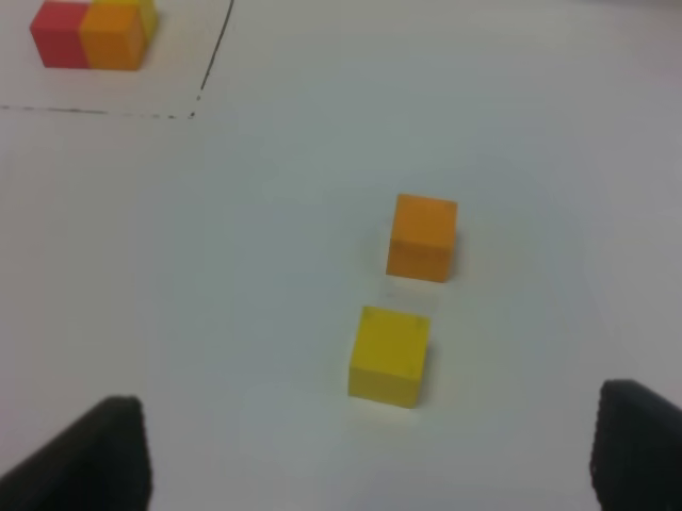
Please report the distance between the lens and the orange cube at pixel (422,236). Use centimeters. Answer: about 41.5 centimetres
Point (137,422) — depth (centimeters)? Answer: about 11.4 centimetres
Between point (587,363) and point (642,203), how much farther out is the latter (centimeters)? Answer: about 8.9 centimetres
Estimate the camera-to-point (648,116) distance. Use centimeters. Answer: about 55.9 centimetres
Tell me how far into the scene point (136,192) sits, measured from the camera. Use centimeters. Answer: about 49.3 centimetres
